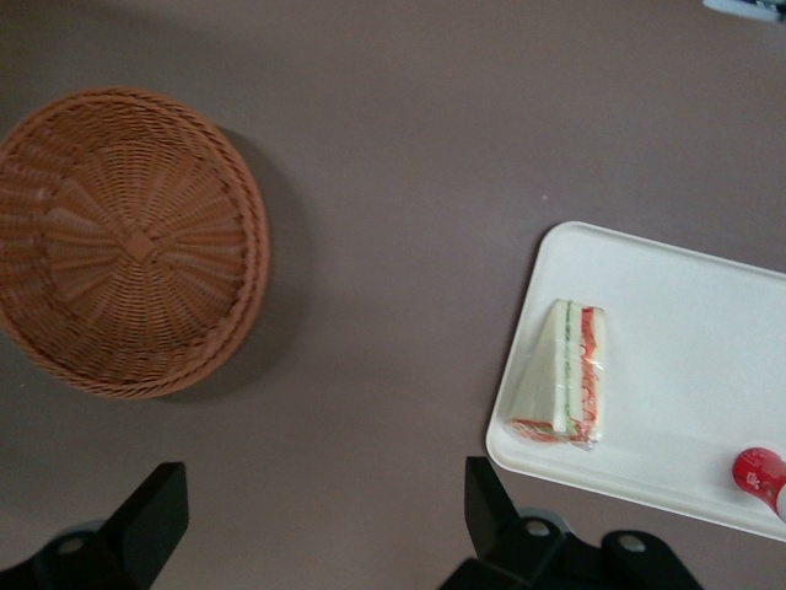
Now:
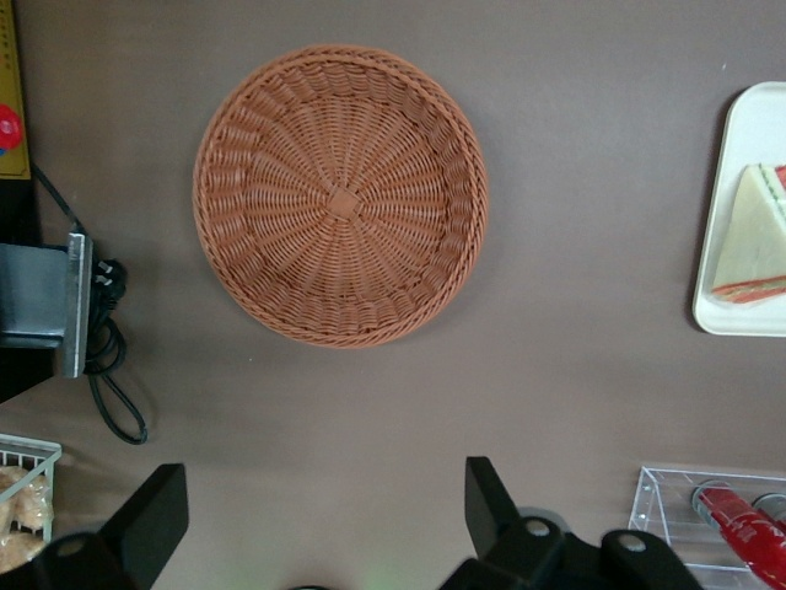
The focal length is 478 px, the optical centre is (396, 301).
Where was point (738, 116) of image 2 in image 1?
[553, 247]
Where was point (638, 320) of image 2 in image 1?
[429, 435]
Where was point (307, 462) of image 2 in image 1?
[56, 513]
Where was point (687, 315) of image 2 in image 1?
[481, 441]
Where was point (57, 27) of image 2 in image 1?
out of view
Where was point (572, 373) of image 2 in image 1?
[354, 477]
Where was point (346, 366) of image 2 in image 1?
[119, 416]
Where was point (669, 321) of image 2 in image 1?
[463, 444]
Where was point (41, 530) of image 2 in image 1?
out of view
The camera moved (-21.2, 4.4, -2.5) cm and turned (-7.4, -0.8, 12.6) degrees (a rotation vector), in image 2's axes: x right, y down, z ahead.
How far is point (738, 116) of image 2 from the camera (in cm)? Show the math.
Match in image 1: (553, 247)
Lens distortion: small
With the camera's turn undone = (553, 247) rotated by (7.4, 0.8, -12.6) degrees = (542, 148)
Disparity in x = 542 - 738 = -196 px
Pixels from centre = 542 - 396 = 146 px
Depth = (focal length × move right - pixels from centre × move ahead) / disparity = (478 × (-21.2) - 146 × (-2.5)) / (-196) = (-10133.6 - (-365)) / (-196) = -9768.6 / (-196) = 49.8 cm
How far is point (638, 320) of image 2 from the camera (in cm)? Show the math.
Match in image 1: (429, 435)
Lens distortion: small
With the camera's turn undone = (429, 435) rotated by (7.4, 0.8, -12.6) degrees = (456, 360)
Disparity in x = 456 - 638 = -182 px
Pixels from centre = 456 - 396 = 60 px
Depth = (focal length × move right - pixels from centre × move ahead) / disparity = (478 × (-21.2) - 60 × (-2.5)) / (-182) = (-10133.6 - (-150)) / (-182) = -9983.6 / (-182) = 54.9 cm
